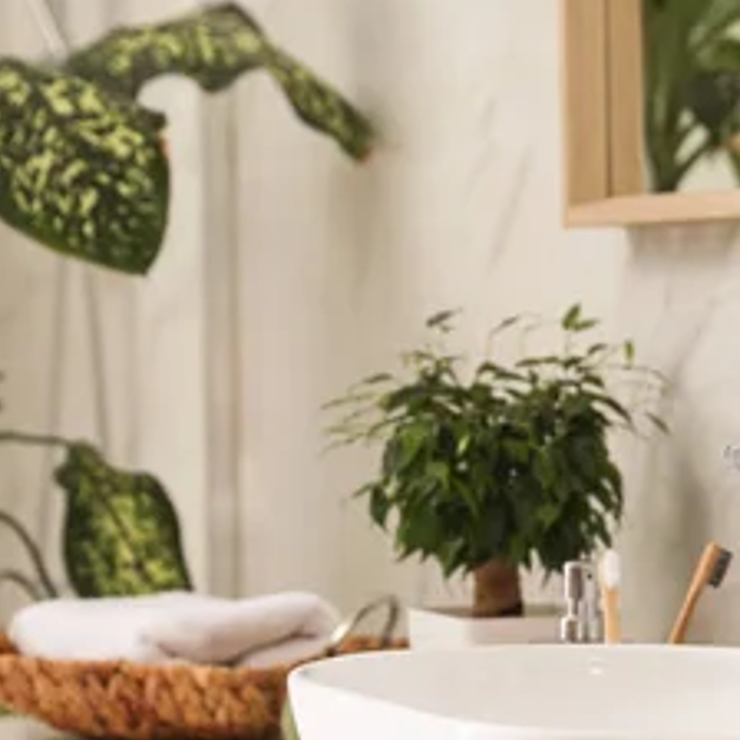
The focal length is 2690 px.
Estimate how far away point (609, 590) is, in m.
1.624
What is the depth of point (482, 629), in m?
1.805
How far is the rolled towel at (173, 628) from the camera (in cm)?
189.4
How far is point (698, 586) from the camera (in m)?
1.565
